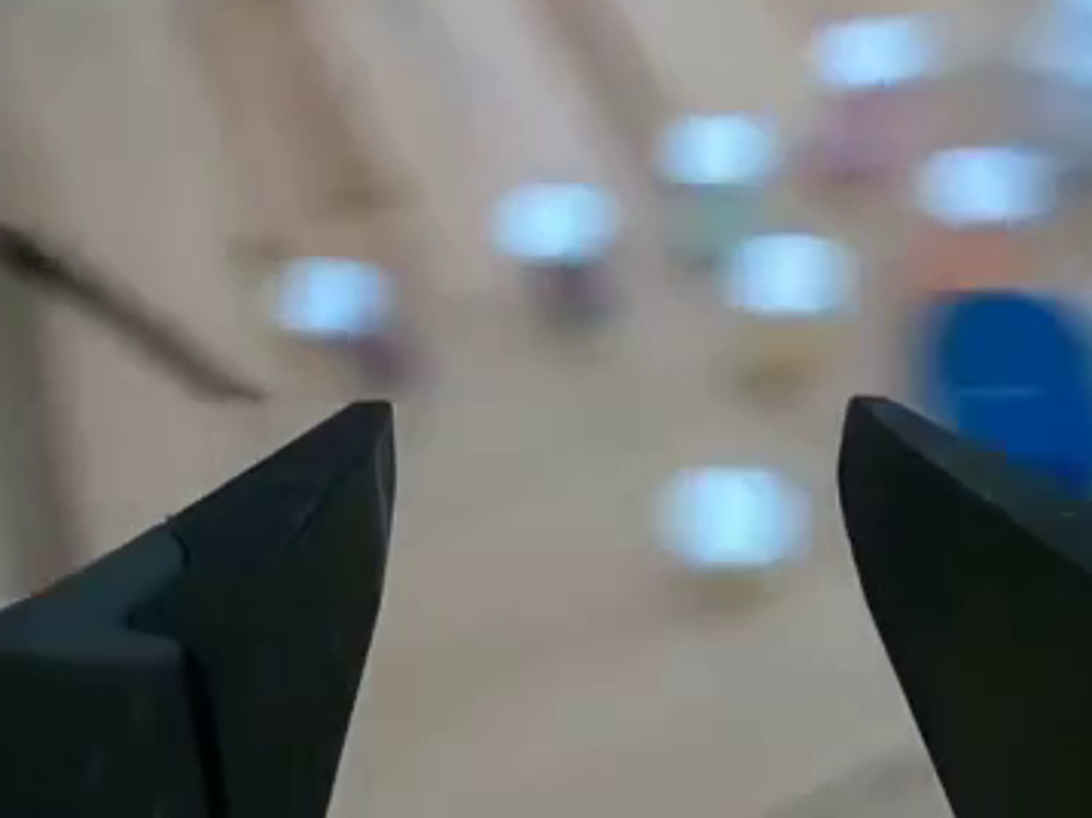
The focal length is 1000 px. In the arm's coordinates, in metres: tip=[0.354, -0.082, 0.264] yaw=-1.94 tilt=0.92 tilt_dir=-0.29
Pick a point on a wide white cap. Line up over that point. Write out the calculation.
Wide white cap: pixel (794, 270)
Going straight down, the gripper lands at: (649, 722)
Error right in the picture: about 0.062 m
Error up in the picture: about 0.148 m
Picture right, in the arm's axes = (cos(yaw), sin(yaw)) = (cos(-1.94), sin(-1.94)) = (-0.361, -0.933)
Picture up, in the arm's axes = (-sin(yaw), cos(yaw)) = (0.933, -0.361)
Move = error right * picture right + error up * picture up = 0.062 * (-0.361, -0.933) + 0.148 * (0.933, -0.361) = (0.116, -0.111) m
New position = tip + move = (0.354, -0.082) + (0.116, -0.111) = (0.470, -0.193) m
Distance to move = sqrt(0.116^2 + (-0.111)^2) = 0.161 m
Already lined up (within 0.02 m)? 0.161 >= 0.02, so no
